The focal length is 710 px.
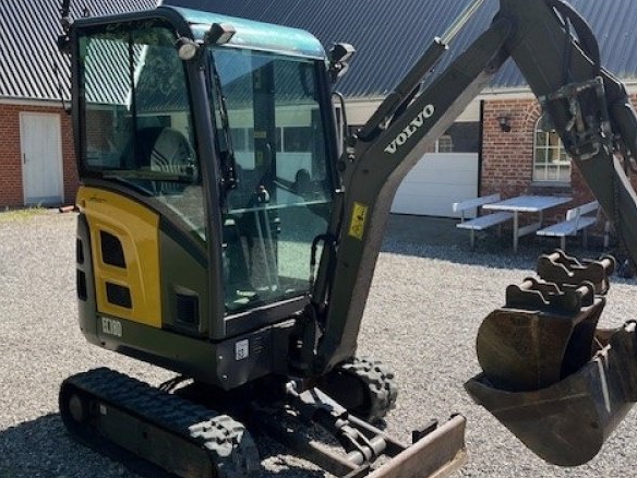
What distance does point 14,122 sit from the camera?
16.1 metres

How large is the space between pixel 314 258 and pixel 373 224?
548mm

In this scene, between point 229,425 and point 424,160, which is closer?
point 229,425

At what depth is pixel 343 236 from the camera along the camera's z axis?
3696mm

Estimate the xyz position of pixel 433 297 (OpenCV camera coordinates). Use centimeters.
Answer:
(134, 68, 820)

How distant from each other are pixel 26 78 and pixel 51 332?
11.1 m

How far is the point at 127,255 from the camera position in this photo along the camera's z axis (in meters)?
4.17

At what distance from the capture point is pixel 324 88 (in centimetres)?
431

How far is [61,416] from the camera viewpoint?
183 inches

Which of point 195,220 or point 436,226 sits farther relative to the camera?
point 436,226

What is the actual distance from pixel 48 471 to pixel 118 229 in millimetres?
1452

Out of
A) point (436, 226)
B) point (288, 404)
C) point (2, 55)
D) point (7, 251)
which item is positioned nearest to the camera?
point (288, 404)

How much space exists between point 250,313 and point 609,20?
10.9m

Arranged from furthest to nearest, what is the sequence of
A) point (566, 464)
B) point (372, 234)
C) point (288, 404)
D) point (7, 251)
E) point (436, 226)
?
point (436, 226)
point (7, 251)
point (288, 404)
point (372, 234)
point (566, 464)

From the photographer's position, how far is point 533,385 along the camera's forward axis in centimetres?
277

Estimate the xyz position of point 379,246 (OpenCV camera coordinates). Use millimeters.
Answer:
(318, 37, 3688)

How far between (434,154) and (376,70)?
218 centimetres

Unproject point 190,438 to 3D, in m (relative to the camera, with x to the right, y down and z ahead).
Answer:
(-0.65, 1.01, 3.63)

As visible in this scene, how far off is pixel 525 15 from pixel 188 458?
8.86 feet

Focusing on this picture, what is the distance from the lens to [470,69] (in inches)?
125

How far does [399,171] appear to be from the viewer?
3426mm

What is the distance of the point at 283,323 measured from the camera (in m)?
4.05
